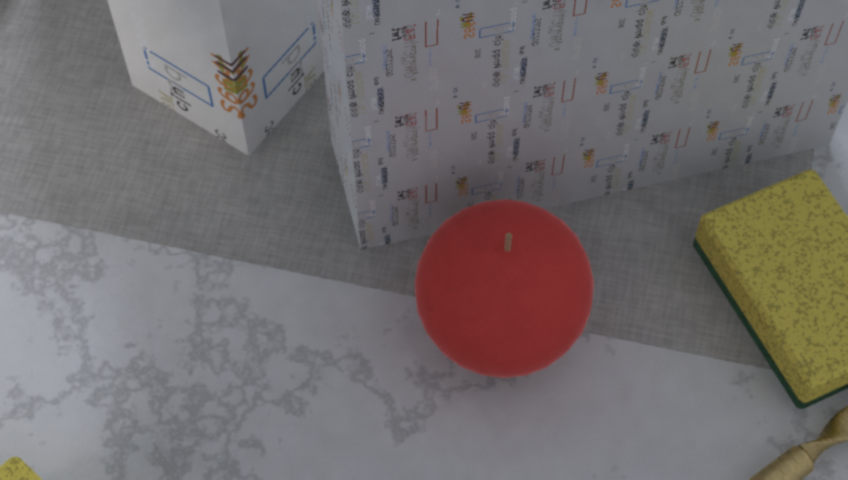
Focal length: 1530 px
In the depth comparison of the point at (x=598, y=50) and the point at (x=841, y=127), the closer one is the point at (x=598, y=50).
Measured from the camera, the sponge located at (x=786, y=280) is 632 millimeters away.
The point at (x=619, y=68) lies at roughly 594 millimeters from the camera.
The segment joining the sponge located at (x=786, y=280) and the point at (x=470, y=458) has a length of 150 millimeters.
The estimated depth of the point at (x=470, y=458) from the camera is 621 millimeters.
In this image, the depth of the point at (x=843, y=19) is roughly 604 millimeters.
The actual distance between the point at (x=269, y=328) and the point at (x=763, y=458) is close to 212 millimeters.
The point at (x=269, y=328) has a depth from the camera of 650 millimeters.
